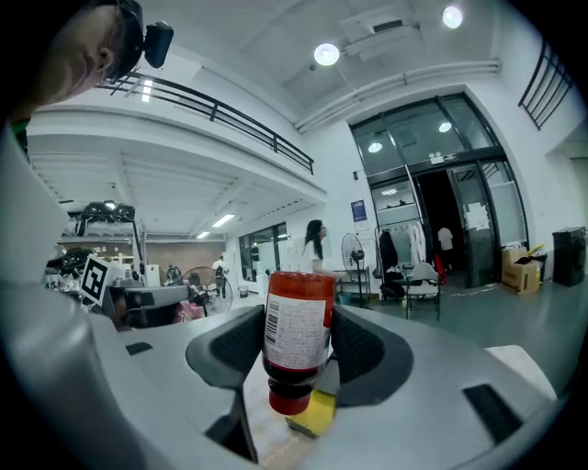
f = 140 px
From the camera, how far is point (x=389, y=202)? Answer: Depth: 2.87 m.
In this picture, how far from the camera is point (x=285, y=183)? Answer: That's 2.31 m.
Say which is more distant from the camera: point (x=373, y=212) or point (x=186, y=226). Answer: Point (x=186, y=226) sits farther back.
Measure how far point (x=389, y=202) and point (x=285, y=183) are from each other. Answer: Roughly 2.43 m in a straight line.
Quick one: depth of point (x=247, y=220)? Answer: It's 5.22 m away.
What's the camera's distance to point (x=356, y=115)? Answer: The camera is 2.93 m from point (x=356, y=115).
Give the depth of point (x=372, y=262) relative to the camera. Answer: Approximately 2.78 m.
